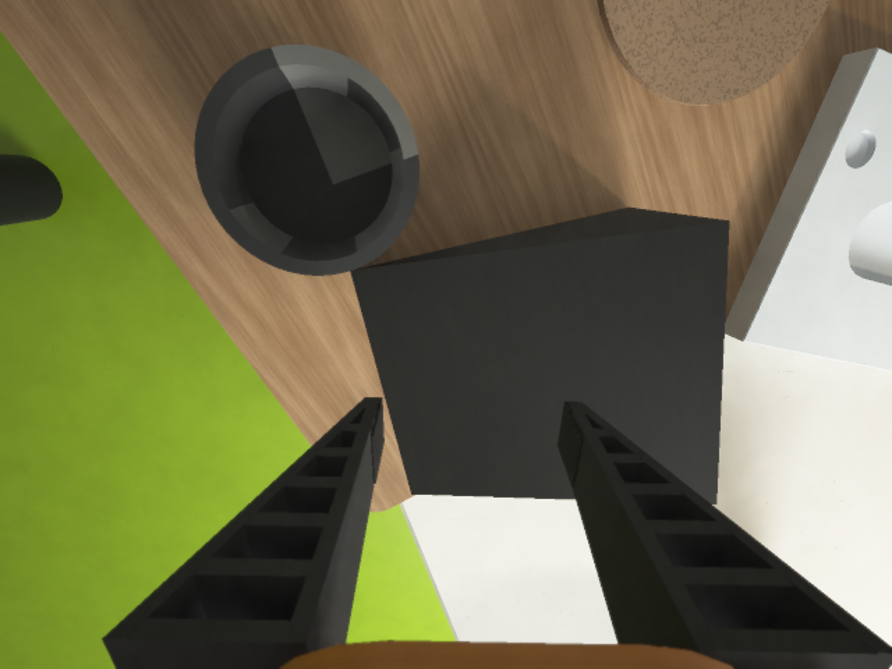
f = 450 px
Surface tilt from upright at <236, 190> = 5 deg
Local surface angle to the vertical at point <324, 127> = 90 deg
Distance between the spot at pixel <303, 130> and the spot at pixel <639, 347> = 14 cm
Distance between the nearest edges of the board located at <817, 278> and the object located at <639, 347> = 5 cm
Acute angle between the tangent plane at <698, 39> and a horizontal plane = 0 deg
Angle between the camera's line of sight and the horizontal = 68 deg
